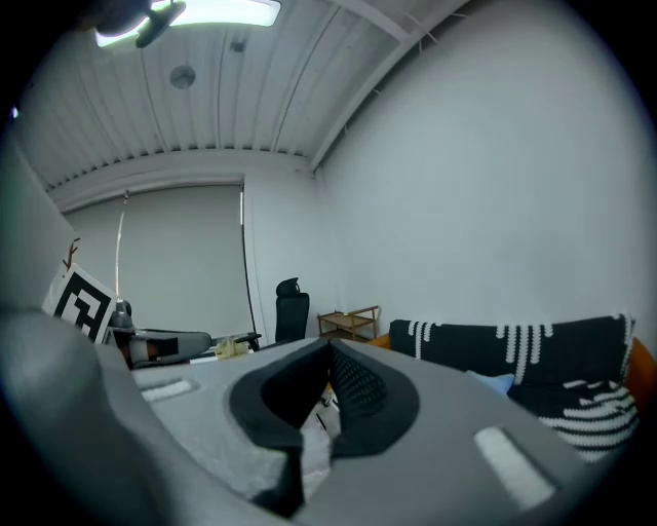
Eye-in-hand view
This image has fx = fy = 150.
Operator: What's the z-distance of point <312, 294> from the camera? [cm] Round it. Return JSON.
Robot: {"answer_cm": 183}
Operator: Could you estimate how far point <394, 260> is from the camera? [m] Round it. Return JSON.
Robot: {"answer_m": 1.18}
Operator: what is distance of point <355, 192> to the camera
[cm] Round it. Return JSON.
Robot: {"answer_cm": 151}
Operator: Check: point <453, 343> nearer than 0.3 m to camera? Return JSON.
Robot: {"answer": false}
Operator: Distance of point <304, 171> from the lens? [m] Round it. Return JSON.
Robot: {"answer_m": 2.08}
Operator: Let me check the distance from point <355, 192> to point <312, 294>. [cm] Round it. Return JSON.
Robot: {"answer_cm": 123}
